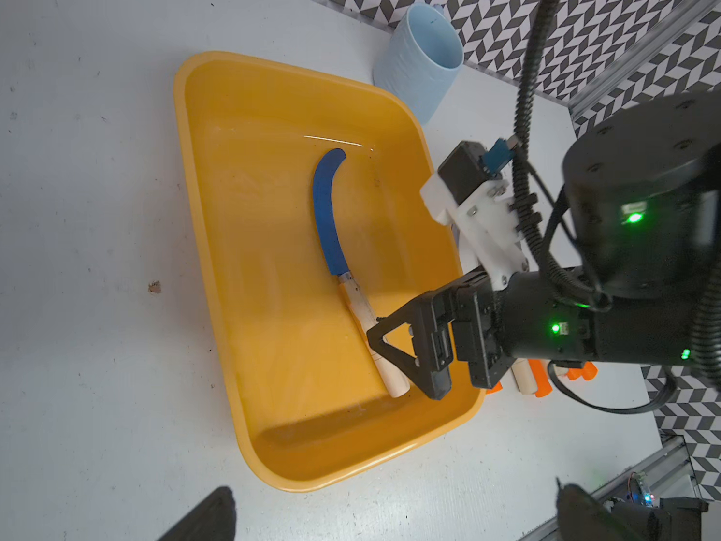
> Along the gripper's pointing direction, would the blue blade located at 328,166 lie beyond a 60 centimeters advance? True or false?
false
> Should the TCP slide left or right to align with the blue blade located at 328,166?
left
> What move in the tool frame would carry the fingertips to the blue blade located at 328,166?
left 4.8 centimeters / up 5.2 centimeters / forward 33.9 centimeters
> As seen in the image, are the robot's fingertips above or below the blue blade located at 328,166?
below
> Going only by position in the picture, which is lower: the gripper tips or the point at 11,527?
the point at 11,527
